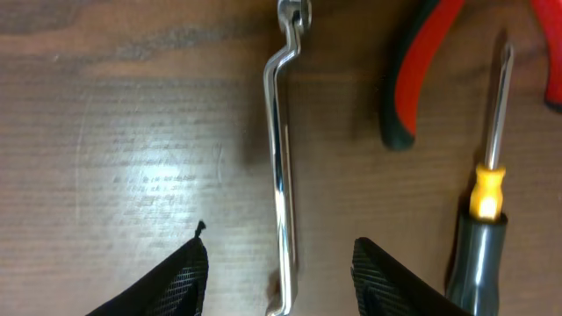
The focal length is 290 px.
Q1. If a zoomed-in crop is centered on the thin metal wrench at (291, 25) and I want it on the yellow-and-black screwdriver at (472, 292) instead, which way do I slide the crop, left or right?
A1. right

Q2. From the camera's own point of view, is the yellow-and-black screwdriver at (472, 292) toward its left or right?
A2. right

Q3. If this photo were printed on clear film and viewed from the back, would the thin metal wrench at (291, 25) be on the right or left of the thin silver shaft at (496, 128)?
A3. right

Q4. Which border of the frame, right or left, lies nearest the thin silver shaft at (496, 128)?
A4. right

